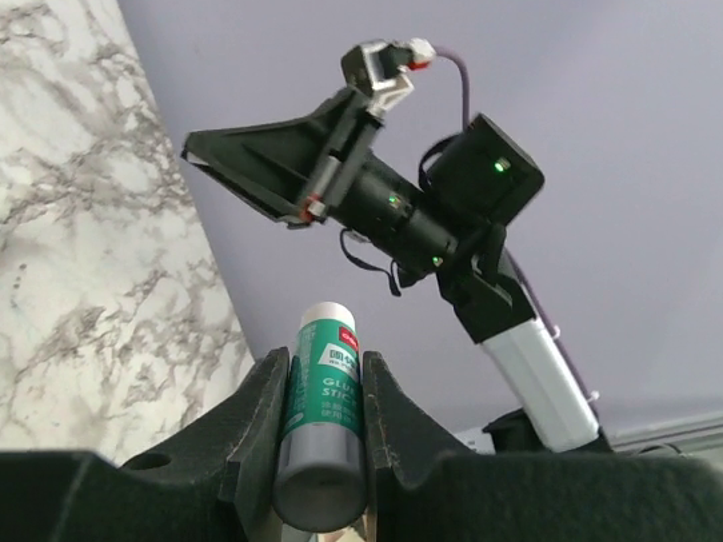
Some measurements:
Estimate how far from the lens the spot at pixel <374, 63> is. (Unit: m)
0.392 m.
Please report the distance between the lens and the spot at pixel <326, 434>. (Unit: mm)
92 mm.
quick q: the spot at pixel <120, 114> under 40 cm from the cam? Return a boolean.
False
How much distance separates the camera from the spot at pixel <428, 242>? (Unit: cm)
40.3 cm.
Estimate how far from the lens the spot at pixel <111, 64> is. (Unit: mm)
665 mm.
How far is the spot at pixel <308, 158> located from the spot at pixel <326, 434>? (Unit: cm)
29.8 cm.
